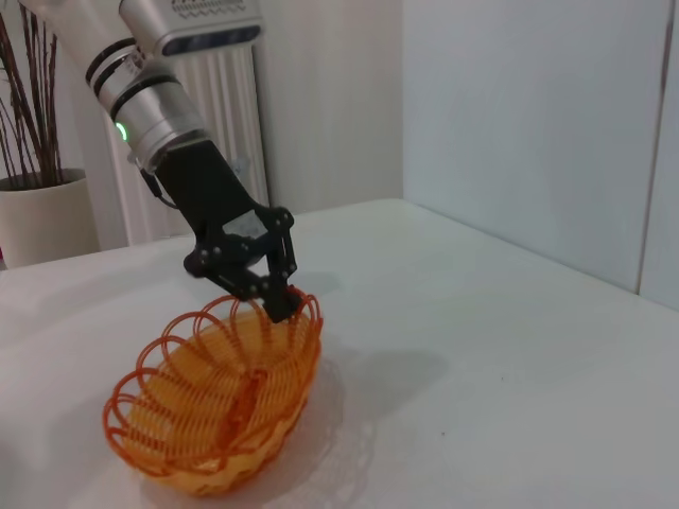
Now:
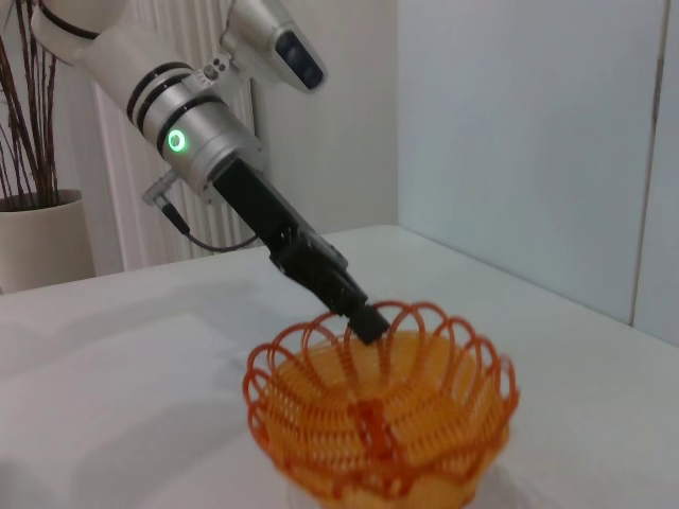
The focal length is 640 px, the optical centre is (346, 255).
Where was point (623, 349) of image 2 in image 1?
[627, 315]
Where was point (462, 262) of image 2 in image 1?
[466, 233]
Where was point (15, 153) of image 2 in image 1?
[18, 131]
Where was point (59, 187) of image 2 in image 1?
[63, 166]
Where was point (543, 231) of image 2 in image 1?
[548, 200]
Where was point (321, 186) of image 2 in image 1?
[325, 161]
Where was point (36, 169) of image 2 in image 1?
[39, 148]
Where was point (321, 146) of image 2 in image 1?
[325, 122]
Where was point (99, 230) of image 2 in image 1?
[103, 208]
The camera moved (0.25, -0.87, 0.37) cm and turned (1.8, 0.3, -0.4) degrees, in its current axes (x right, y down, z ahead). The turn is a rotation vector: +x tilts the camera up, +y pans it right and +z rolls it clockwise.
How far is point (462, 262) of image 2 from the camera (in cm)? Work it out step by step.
Match in image 1: (466, 233)
Lens distortion: small
Without the rotation = (466, 233) rotated by (-1.8, -0.3, 0.4) degrees = (463, 254)
Shift in y = 254 - 262 = -8 px, too small to triangulate
Estimated depth: about 72.4 cm
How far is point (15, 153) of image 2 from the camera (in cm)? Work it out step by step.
Match in image 1: (18, 131)
Lens distortion: small
Without the rotation = (18, 131) rotated by (-1.8, -0.3, 0.4) degrees = (16, 149)
Shift in y = 149 - 153 = -4 px, too small to triangulate
Estimated depth: about 202.8 cm
